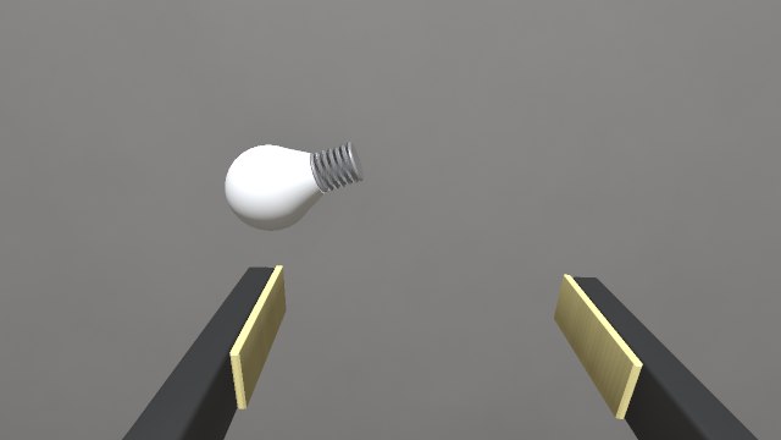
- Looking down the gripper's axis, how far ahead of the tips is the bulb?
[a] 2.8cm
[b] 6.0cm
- b
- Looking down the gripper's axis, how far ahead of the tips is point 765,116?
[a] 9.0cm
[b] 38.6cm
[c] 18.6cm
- a
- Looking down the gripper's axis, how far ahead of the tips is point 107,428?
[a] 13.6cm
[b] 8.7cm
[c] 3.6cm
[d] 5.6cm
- b
